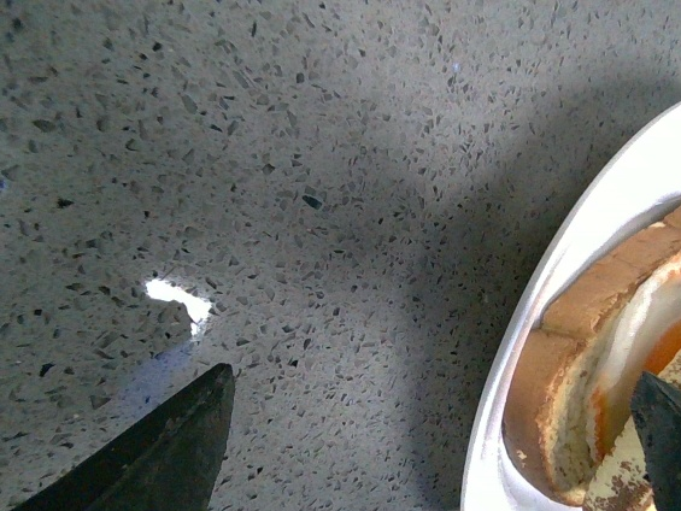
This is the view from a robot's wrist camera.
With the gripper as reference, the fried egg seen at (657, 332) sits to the right.
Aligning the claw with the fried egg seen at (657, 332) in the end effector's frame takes 90 mm right and 29 mm down.
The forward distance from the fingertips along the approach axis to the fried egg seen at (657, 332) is 67 mm.
